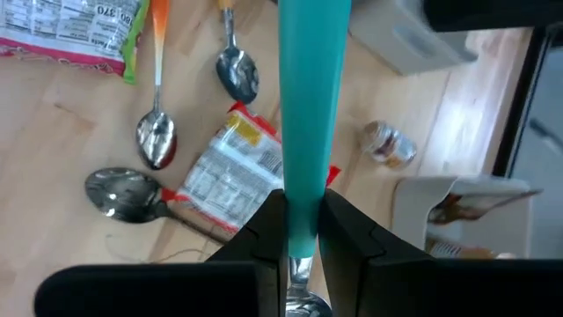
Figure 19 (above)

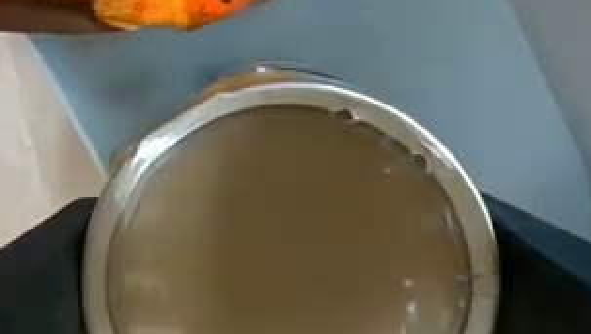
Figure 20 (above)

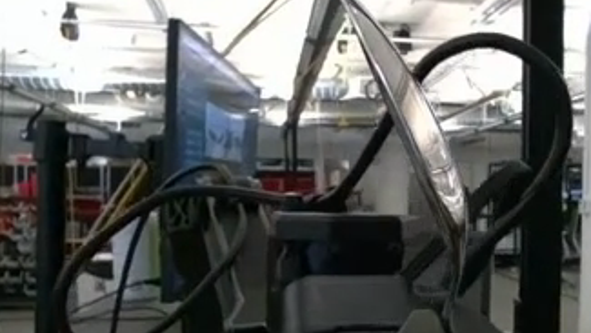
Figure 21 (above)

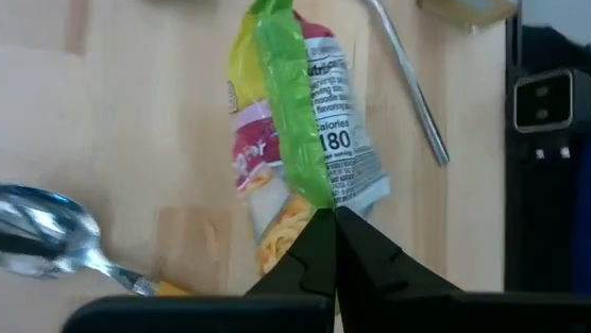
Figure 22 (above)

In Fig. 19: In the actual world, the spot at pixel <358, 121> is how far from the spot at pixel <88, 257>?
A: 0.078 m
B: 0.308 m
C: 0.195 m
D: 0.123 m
B
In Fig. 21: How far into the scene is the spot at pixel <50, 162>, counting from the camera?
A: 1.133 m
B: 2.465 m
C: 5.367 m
A
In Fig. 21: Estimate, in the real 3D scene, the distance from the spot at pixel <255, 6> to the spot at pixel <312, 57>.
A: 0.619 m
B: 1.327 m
A
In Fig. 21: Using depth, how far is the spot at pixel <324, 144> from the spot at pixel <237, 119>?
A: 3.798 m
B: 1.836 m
A
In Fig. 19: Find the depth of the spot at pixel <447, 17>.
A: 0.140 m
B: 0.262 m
B
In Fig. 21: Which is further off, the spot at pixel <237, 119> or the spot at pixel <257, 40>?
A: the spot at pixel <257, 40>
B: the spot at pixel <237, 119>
A
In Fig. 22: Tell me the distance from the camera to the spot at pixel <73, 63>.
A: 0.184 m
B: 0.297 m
A
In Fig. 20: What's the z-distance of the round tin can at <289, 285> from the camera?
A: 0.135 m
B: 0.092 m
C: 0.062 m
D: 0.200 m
B
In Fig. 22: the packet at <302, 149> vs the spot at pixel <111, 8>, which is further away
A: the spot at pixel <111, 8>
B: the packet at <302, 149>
A
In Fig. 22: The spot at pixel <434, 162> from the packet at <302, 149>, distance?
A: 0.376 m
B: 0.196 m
B
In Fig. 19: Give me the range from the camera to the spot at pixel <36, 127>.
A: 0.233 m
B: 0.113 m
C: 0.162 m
A
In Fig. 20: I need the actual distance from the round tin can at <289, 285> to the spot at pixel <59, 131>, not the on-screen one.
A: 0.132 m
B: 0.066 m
A
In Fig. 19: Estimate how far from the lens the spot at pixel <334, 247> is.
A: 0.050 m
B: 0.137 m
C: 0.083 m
C
